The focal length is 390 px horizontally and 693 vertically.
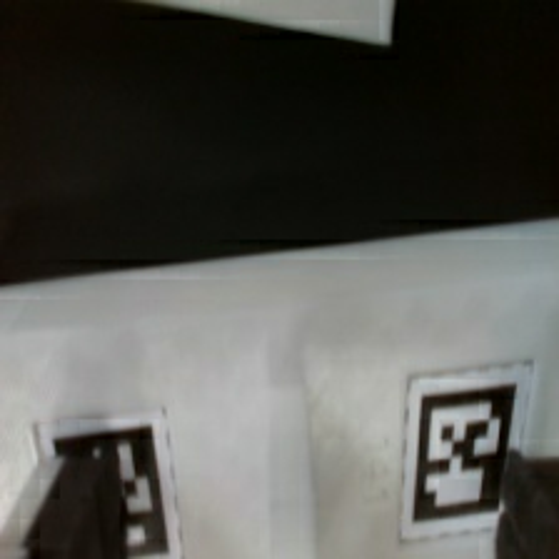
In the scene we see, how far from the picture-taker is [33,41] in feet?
0.236

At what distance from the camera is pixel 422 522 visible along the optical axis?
95 millimetres

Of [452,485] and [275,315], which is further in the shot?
[452,485]

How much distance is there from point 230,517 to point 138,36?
0.196ft

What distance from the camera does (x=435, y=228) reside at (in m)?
0.086

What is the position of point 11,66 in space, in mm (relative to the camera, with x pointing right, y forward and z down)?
(-50, 73, -22)

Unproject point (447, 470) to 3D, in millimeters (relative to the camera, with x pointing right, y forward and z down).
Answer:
(38, 92, 25)

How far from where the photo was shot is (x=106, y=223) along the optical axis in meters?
0.081

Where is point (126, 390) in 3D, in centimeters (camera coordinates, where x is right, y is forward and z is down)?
(-2.8, 7.0, 1.1)

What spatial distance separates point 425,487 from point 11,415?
86 mm

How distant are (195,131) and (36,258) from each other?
3.7 centimetres

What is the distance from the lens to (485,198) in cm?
8.5

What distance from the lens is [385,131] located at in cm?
8.0

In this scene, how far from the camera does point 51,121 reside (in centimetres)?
7.6

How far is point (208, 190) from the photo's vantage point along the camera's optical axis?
8.1cm

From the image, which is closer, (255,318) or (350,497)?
(255,318)

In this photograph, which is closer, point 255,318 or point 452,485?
point 255,318

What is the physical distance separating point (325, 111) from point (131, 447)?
51mm

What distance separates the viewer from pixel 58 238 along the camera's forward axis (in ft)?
0.265

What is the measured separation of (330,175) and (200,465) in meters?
0.042
